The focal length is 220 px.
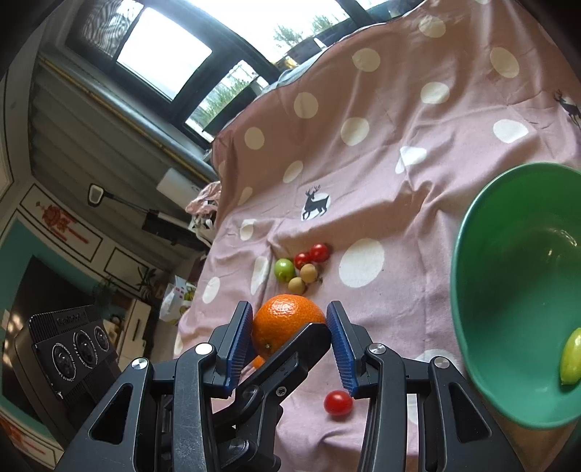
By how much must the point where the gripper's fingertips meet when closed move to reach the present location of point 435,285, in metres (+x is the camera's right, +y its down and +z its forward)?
(0.136, -0.002, 0.049)

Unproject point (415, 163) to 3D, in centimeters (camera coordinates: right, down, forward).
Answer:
(17.5, -12.0, 26.1)

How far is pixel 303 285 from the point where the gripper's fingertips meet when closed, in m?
0.194

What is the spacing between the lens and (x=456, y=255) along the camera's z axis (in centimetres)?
12.9

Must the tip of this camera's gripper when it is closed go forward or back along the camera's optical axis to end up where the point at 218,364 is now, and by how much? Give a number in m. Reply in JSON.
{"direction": "back", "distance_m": 0.058}

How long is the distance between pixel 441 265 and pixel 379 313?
87 mm

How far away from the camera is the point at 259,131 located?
57.2cm

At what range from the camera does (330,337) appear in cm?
10.2

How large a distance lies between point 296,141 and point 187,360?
57.7 centimetres

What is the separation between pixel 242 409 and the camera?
0.213ft

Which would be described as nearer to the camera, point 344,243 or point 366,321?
point 366,321

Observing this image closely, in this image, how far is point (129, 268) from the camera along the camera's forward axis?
1.967 m

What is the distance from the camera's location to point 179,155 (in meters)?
1.077

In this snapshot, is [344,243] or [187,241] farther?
[187,241]

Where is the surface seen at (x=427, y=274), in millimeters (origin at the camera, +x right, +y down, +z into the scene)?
(142, 26, 199)

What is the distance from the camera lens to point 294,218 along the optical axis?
1.443 feet

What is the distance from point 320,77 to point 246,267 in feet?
1.578

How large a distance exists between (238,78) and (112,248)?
6.855 ft

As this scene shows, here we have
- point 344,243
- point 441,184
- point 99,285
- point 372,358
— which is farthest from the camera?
point 99,285

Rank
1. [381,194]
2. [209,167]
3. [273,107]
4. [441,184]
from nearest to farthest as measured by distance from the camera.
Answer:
1. [441,184]
2. [381,194]
3. [273,107]
4. [209,167]

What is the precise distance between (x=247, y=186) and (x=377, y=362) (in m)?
0.676

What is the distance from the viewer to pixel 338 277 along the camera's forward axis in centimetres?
29.8

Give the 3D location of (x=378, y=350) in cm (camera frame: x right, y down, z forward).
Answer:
(3.3, 3.8, 7.4)

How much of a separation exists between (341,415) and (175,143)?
52.88 inches

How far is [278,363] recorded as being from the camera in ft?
0.287

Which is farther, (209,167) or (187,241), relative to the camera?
(187,241)

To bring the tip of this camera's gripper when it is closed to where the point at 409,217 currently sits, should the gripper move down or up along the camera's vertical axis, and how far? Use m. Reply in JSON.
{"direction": "up", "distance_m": 0.076}
